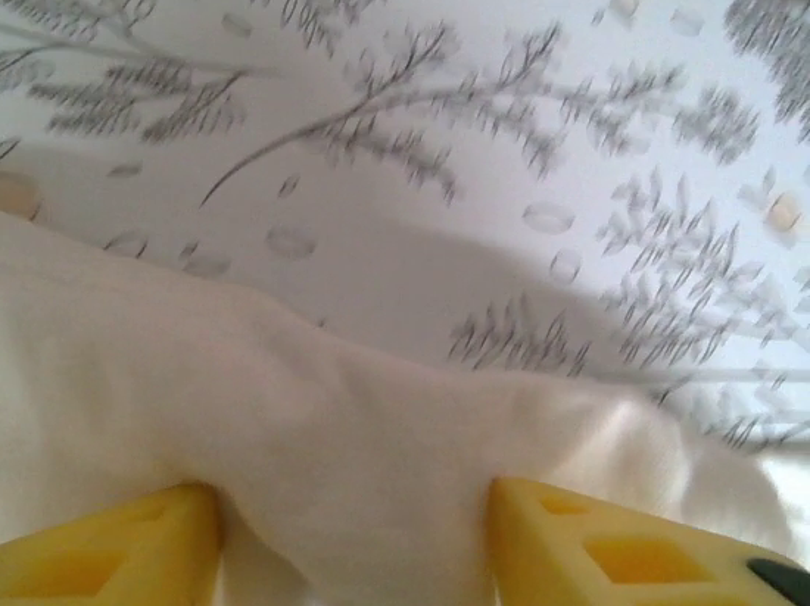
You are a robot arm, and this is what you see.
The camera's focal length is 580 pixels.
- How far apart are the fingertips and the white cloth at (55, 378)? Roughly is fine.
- approximately 5 centimeters
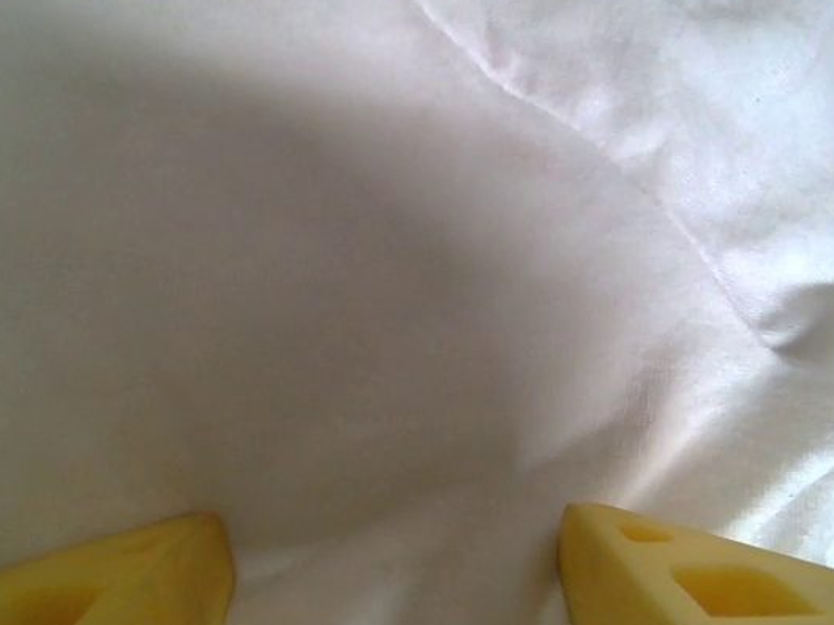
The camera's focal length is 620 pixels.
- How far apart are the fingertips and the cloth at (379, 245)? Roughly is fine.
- approximately 4 centimeters
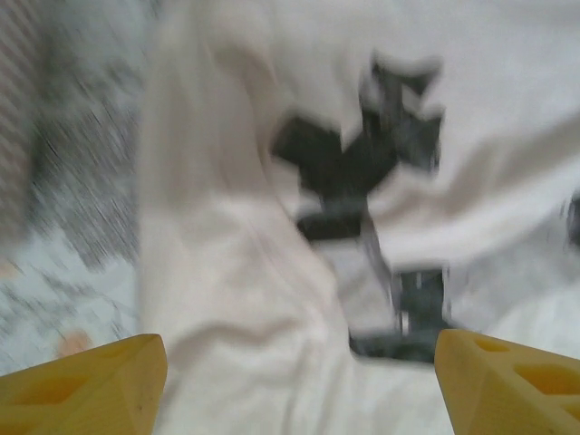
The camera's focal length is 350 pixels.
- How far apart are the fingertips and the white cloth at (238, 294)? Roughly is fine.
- approximately 13 centimeters
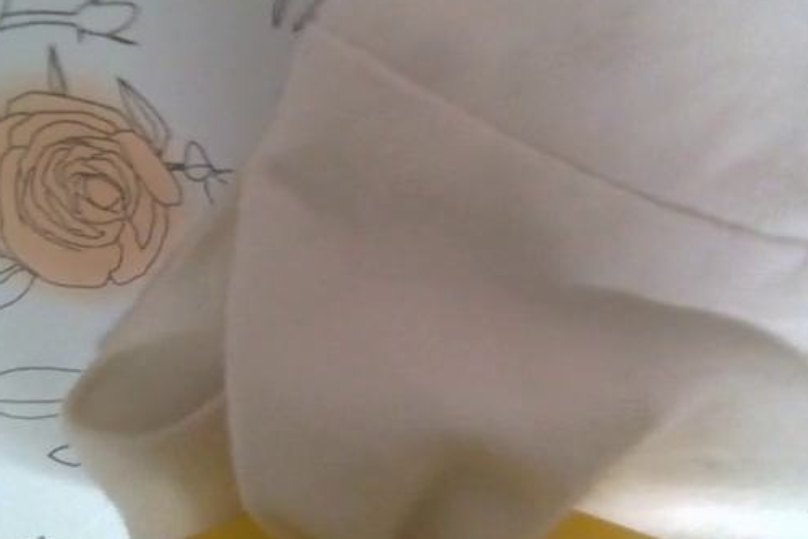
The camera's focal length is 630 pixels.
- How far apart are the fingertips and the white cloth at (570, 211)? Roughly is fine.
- approximately 5 centimeters
